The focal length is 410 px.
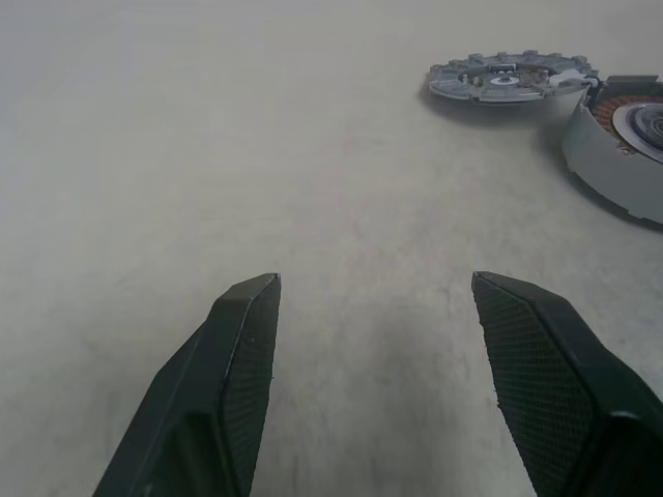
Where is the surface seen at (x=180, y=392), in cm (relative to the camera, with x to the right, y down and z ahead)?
(-2.3, 2.1, 6.1)

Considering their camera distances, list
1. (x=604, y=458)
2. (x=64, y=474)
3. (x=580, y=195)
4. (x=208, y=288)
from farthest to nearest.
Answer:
(x=580, y=195)
(x=208, y=288)
(x=64, y=474)
(x=604, y=458)

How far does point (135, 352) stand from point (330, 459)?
65 millimetres

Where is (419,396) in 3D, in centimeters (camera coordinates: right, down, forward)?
(2.5, 4.2, 11.8)

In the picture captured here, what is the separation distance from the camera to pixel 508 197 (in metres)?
0.17

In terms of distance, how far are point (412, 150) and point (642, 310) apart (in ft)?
0.36

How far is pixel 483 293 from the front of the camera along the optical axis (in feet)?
0.33

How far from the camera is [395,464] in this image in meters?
0.11

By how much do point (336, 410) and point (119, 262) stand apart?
0.304ft

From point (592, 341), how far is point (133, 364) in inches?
4.54

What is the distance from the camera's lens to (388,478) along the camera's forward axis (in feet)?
0.34

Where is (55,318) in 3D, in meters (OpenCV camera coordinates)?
(-0.088, 0.022, 0.130)

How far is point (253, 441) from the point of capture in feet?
0.24

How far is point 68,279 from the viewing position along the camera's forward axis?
14.1 cm

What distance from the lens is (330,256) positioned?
0.487ft

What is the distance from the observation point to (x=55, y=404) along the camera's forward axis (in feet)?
0.36

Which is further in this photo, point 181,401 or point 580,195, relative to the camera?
point 580,195

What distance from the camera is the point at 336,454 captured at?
0.11 metres

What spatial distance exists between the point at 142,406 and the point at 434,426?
0.264 ft

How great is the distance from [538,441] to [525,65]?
220 millimetres

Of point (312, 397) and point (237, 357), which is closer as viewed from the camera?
point (237, 357)

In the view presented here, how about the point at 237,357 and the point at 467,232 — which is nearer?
the point at 237,357

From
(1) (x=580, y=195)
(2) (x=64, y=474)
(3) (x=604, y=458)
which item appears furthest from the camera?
(1) (x=580, y=195)
